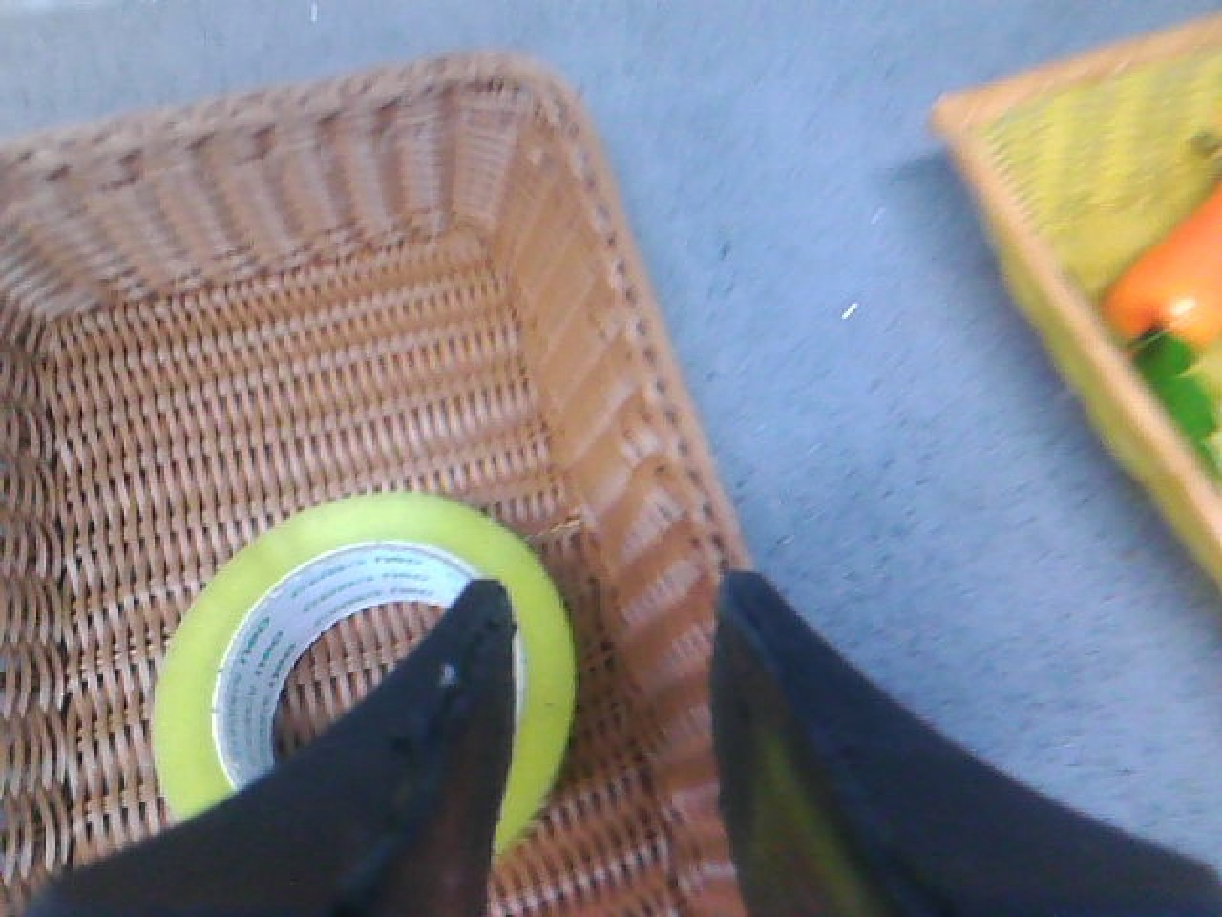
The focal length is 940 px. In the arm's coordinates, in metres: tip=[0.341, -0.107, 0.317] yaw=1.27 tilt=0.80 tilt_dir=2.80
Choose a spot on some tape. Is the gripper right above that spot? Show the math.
Tape: pixel (365, 652)
Going straight down, the gripper lands at: (558, 794)
Offset right in the image ≈ -0.063 m
Offset up in the image ≈ 0.040 m
Image right, in the arm's axes = (cos(yaw), sin(yaw)) = (cos(1.27), sin(1.27)) = (0.296, 0.955)
Image up, in the arm's axes = (-sin(yaw), cos(yaw)) = (-0.955, 0.296)
Move = offset right × image right + offset up × image up = -0.063 × (0.296, 0.955) + 0.040 × (-0.955, 0.296) = (-0.057, -0.048) m
Target = tip + move = (0.341, -0.107) + (-0.057, -0.048) = (0.284, -0.155) m
Length of the move = √((-0.057)² + (-0.048)²) = 0.075 m
Lined up (within 0.02 m)? 0.075 ≥ 0.02, so no
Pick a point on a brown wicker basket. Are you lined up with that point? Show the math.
Brown wicker basket: pixel (289, 287)
Going straight down, the gripper lands at: (558, 794)
Offset right in the image ≈ -0.109 m
Offset up in the image ≈ 0.176 m
Image right, in the arm's axes = (cos(yaw), sin(yaw)) = (cos(1.27), sin(1.27)) = (0.296, 0.955)
Image up, in the arm's axes = (-sin(yaw), cos(yaw)) = (-0.955, 0.296)
Move = offset right × image right + offset up × image up = -0.109 × (0.296, 0.955) + 0.176 × (-0.955, 0.296) = (-0.200, -0.052) m
Target = tip + move = (0.341, -0.107) + (-0.200, -0.052) = (0.141, -0.159) m
Length of the move = √((-0.200)² + (-0.052)²) = 0.207 m
Lined up (within 0.02 m)? 0.207 ≥ 0.02, so no
